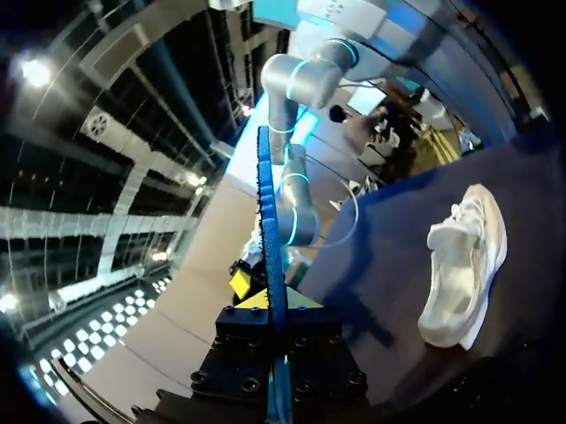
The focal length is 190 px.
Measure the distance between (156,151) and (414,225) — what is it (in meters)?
5.71

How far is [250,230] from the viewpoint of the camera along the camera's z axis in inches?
95.74

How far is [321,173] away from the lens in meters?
2.18

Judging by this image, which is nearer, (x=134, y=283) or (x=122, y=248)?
(x=122, y=248)

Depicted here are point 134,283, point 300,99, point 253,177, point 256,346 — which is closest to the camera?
point 256,346

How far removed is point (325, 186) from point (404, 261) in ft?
6.22

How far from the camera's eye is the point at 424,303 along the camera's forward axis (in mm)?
256

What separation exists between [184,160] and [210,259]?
4710 millimetres

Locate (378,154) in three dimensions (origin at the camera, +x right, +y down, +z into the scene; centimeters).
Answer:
(105.9, -68.2, 177.6)

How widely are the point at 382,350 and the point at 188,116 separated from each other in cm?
629.5

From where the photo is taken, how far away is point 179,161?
17.897 feet

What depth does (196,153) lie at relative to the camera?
6.04 meters

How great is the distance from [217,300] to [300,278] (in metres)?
1.48

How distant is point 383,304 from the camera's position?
37.1 cm

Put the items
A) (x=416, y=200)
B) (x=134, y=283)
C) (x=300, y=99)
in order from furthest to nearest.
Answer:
(x=134, y=283) > (x=416, y=200) > (x=300, y=99)

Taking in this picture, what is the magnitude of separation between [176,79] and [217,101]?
2.06 metres

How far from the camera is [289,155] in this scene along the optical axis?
22.70 inches

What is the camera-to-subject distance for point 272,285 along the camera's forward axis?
79mm

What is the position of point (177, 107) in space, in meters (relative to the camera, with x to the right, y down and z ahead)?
(-2.905, -3.047, 3.976)

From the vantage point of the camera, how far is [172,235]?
21.622 ft

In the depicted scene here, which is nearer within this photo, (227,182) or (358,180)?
(358,180)

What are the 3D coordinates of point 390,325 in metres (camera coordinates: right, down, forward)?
(0.239, 0.240, 0.307)

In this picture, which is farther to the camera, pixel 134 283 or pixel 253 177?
pixel 134 283
